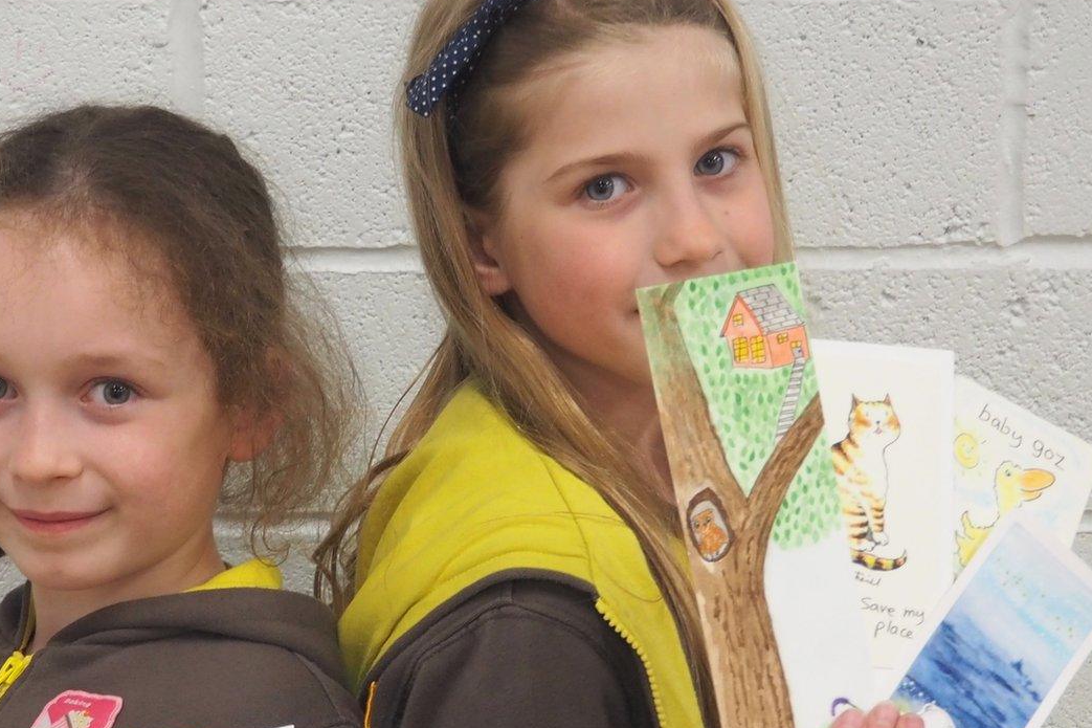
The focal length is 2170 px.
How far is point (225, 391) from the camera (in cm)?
100.1
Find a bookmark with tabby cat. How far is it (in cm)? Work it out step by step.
Position in the image: (891, 482)
Opposite edges: (883, 345), (891, 684)
Span in pixels = sqrt((891 - 883)^2 + (684 - 345)^2) = 339 px
Actual span: about 13.0 cm
Depth = focal length * actual span / span in pixels = 2170 * 13.0 / 339 = 83.2 cm
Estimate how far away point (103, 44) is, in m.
1.174
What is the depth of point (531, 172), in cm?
98.0
